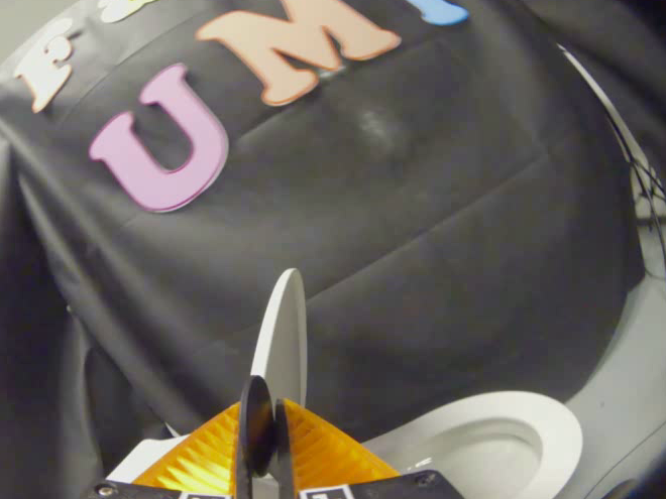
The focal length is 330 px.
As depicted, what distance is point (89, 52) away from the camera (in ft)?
1.715

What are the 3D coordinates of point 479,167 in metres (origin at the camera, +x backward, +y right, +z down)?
(-0.537, 0.277, -0.169)

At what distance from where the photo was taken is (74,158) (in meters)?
0.556

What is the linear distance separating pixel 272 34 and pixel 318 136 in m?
0.293

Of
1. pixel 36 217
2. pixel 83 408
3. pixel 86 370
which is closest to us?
pixel 83 408

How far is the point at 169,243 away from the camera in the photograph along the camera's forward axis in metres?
0.567

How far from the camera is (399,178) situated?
1.792ft

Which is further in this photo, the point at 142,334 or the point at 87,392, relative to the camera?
the point at 142,334

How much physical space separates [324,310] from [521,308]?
15.70 inches

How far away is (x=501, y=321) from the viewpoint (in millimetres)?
564

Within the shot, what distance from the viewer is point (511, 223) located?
54.3 cm

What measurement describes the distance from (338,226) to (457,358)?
0.377 metres

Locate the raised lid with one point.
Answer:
[285, 331]

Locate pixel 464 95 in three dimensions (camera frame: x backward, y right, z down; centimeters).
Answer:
(-52.4, 27.4, -33.8)

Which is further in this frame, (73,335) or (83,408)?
(73,335)

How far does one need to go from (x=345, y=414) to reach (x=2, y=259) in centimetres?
79.7

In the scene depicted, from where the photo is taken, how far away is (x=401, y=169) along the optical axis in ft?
1.787

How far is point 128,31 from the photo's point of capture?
1.694ft
